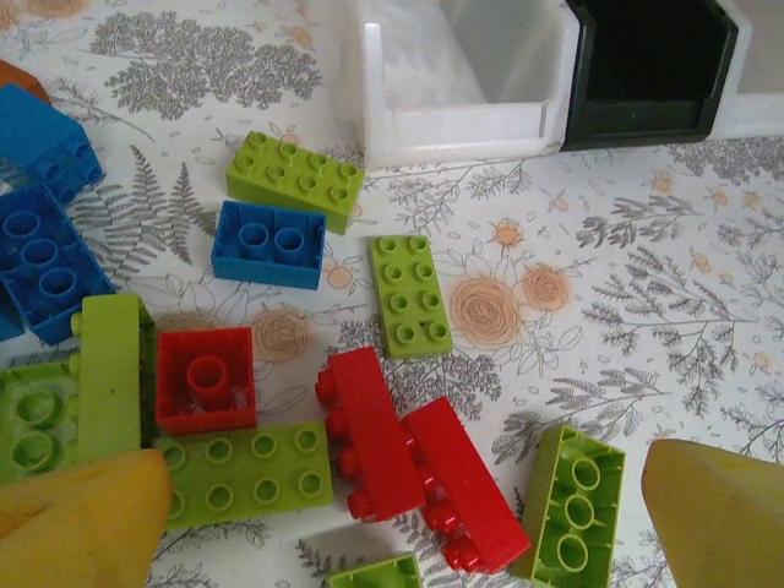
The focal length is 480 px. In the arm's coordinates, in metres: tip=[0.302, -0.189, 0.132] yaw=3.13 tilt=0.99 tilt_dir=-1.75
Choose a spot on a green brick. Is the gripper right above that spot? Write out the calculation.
Green brick: at (273, 172)
Going straight down, the gripper lands at: (341, 514)
Error right in the image: about -0.043 m
Error up in the image: about 0.154 m
Image right, in the arm's axes = (cos(yaw), sin(yaw)) = (cos(3.13), sin(3.13)) = (-1.000, 0.012)
Image up, in the arm's axes = (-sin(yaw), cos(yaw)) = (-0.012, -1.000)
Move = error right * image right + error up * image up = -0.043 * (-1.000, 0.012) + 0.154 * (-0.012, -1.000) = (0.041, -0.155) m
New position = tip + move = (0.302, -0.189) + (0.041, -0.155) = (0.343, -0.344) m
Length of the move = sqrt(0.041^2 + (-0.155)^2) = 0.160 m
Lined up (within 0.02 m)? 0.160 >= 0.02, so no
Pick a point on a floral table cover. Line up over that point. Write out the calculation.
Floral table cover: at (610, 278)
Going straight down, the gripper lands at: (341, 514)
Error right in the image: about 0.155 m
Error up in the image: about 0.130 m
Image right, in the arm's axes = (cos(yaw), sin(yaw)) = (cos(3.13), sin(3.13)) = (-1.000, 0.012)
Image up, in the arm's axes = (-sin(yaw), cos(yaw)) = (-0.012, -1.000)
Move = error right * image right + error up * image up = 0.155 * (-1.000, 0.012) + 0.130 * (-0.012, -1.000) = (-0.157, -0.128) m
New position = tip + move = (0.302, -0.189) + (-0.157, -0.128) = (0.145, -0.317) m
Length of the move = sqrt((-0.157)^2 + (-0.128)^2) = 0.203 m
Lined up to begin with (within 0.02 m)? 0.203 >= 0.02, so no
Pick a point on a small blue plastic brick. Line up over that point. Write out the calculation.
Small blue plastic brick: at (265, 244)
Going straight down, the gripper lands at: (341, 514)
Error right in the image: about -0.041 m
Error up in the image: about 0.111 m
Image right, in the arm's axes = (cos(yaw), sin(yaw)) = (cos(3.13), sin(3.13)) = (-1.000, 0.012)
Image up, in the arm's axes = (-sin(yaw), cos(yaw)) = (-0.012, -1.000)
Move = error right * image right + error up * image up = -0.041 * (-1.000, 0.012) + 0.111 * (-0.012, -1.000) = (0.040, -0.111) m
New position = tip + move = (0.302, -0.189) + (0.040, -0.111) = (0.342, -0.300) m
Length of the move = sqrt(0.040^2 + (-0.111)^2) = 0.118 m
Lined up to begin with (within 0.02 m)? 0.118 >= 0.02, so no
